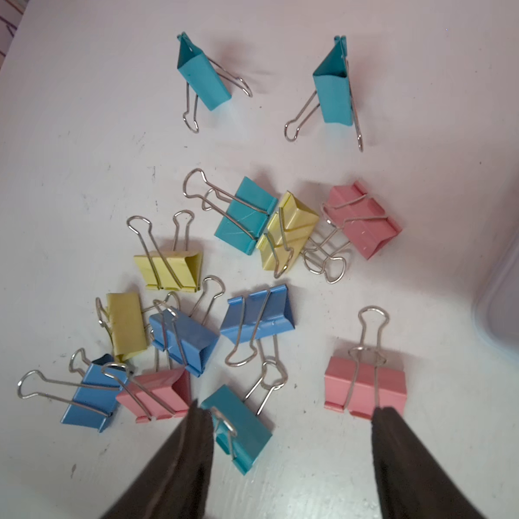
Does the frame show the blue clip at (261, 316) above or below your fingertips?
above
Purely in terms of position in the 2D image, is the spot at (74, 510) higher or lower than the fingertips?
lower
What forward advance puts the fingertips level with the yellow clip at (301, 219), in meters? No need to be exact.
~0.14 m
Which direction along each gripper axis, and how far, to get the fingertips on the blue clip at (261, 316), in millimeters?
28 mm to the left, 44 mm down, 112 mm forward
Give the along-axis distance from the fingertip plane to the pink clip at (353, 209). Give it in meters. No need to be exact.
~0.14 m
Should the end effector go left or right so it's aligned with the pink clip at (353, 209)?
right
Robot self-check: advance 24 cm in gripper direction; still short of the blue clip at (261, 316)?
no
